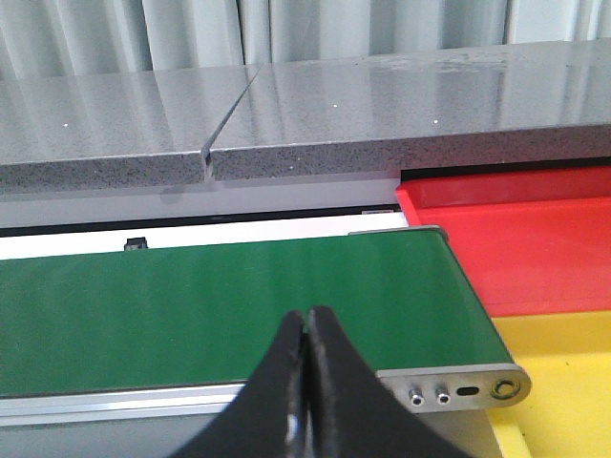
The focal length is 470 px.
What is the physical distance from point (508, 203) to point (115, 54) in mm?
968

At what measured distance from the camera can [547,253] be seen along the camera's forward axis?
1.499 feet

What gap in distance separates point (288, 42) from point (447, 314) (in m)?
0.925

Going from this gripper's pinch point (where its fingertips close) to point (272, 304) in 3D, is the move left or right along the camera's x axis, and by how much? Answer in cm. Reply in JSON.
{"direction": "left", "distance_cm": 2.3}

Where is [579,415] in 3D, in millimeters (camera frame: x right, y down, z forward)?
(170, 122, 292)

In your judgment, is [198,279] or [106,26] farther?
[106,26]

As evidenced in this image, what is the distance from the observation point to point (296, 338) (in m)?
0.095

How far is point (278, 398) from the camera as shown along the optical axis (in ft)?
0.247

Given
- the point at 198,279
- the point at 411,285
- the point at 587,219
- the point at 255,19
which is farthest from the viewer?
the point at 255,19

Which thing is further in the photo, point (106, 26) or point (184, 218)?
point (106, 26)

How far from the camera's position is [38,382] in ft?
0.870

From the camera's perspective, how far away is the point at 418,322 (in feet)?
0.926

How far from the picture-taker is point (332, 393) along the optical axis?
0.076 metres

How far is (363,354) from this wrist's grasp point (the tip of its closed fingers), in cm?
15.6

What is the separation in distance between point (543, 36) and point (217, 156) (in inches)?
34.07

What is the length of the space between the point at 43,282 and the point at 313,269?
0.664 feet

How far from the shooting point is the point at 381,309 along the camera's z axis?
0.296 meters

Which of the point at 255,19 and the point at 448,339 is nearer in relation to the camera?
the point at 448,339

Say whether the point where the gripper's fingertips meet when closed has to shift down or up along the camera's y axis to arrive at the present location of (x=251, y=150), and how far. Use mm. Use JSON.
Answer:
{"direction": "up", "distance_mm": 107}

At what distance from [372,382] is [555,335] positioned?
30.6 cm

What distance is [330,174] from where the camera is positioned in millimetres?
534

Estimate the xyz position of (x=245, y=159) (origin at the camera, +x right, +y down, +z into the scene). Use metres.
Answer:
(-0.064, -0.065, 0.527)

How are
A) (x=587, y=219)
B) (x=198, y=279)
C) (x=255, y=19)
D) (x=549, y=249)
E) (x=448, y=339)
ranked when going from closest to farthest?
(x=448, y=339) → (x=198, y=279) → (x=549, y=249) → (x=587, y=219) → (x=255, y=19)

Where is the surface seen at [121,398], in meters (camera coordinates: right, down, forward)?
(-0.097, 0.097, 0.255)

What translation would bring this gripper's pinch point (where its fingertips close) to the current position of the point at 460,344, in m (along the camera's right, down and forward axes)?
(0.085, 0.039, 0.148)

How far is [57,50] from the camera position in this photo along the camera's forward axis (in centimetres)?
115.8

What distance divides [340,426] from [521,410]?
0.932 ft
